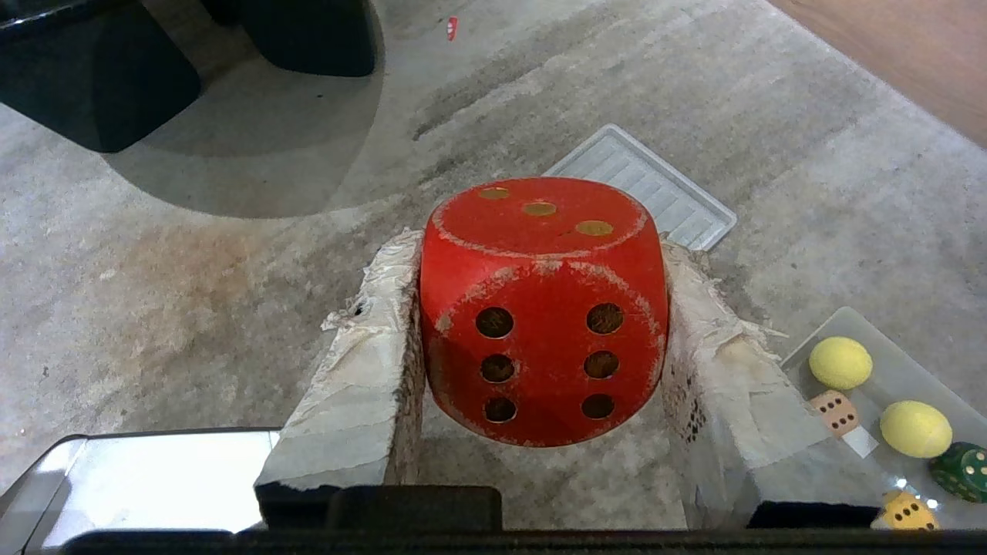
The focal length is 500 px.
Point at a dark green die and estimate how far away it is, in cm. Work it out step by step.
Position in the image: (960, 469)
Edges: (957, 442), (957, 496)
Size in the image = 496 - 442 = 54 px
Real size ~ 6.0 cm
Depth = focal length * real size / size in the image = 500 * 6.0 / 54 = 55.6 cm
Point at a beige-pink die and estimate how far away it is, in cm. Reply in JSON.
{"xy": [833, 410], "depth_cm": 57.3}
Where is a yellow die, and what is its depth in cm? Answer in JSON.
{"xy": [906, 512], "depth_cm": 52.9}
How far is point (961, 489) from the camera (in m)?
0.548
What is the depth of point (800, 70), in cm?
84.7
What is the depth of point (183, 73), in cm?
91.6
